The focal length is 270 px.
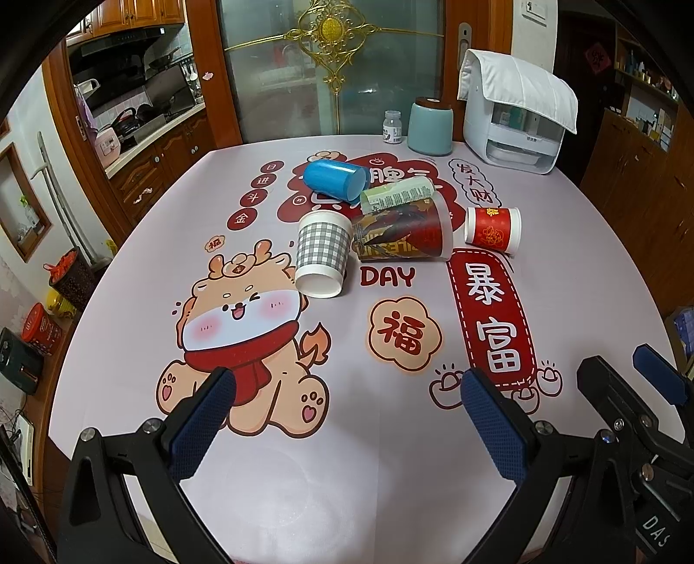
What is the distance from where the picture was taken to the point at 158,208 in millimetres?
499

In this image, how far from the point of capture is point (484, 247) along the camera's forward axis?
0.350 m

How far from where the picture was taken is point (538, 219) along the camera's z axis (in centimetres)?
41.1

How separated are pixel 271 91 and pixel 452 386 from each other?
2.729 feet

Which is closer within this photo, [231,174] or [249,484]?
[249,484]

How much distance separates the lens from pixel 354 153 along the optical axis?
57.3 centimetres

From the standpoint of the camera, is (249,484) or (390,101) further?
(390,101)

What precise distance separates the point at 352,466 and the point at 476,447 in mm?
120

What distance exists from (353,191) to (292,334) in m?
0.255

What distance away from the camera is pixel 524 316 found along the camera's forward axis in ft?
0.944

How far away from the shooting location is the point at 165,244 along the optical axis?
0.409 m

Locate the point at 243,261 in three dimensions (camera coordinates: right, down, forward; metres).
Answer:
(-0.148, -0.047, 0.365)

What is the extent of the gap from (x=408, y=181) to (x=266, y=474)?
0.404 m

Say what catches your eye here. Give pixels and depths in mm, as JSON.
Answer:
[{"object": "green-labelled cup", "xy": [397, 195], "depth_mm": 353}, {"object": "small red-and-white cup", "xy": [492, 229], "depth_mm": 319}, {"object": "blue plastic cup", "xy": [334, 179], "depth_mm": 400}, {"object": "table", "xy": [391, 477], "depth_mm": 196}, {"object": "small white bottle", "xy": [393, 128], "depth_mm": 573}, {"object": "grey checked paper cup", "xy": [322, 253], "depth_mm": 284}]

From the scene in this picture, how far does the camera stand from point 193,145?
1.500m

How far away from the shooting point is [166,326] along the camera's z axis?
0.302 meters

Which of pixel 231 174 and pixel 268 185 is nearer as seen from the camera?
pixel 268 185

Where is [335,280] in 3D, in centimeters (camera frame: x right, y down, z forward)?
(-1.1, -1.5, 28.4)
